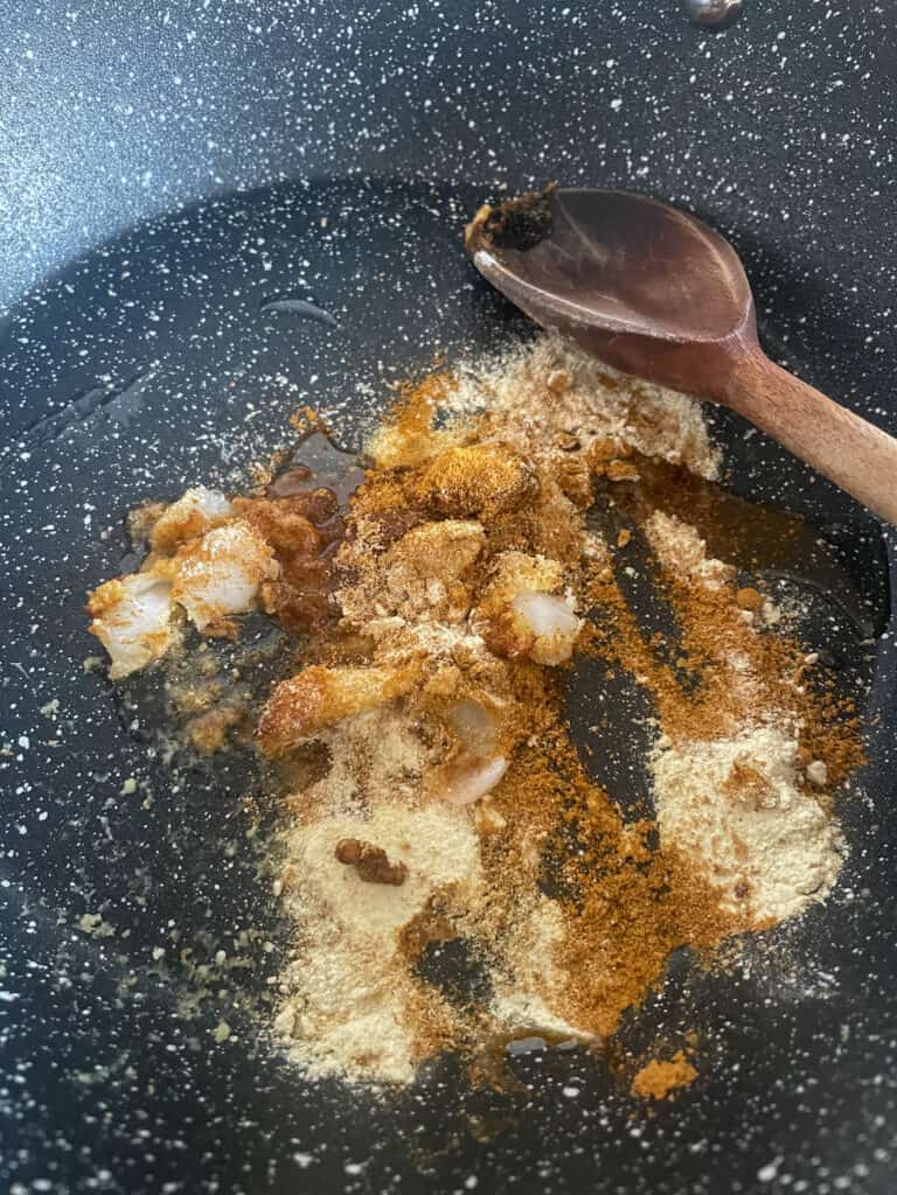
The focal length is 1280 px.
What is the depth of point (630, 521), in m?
0.341
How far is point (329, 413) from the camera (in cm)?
35.5
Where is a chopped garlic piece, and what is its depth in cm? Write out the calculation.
Position in the image: (221, 574)
Edge pixels: (185, 607), (262, 539)
Size in pixels = sqrt((262 - 185)^2 + (607 - 539)^2) = 103 px
Real size: about 2.6 cm
Depth = focal length * real size / size in pixels = 1280 * 2.6 / 103 = 32.3 cm
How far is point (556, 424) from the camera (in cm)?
34.8
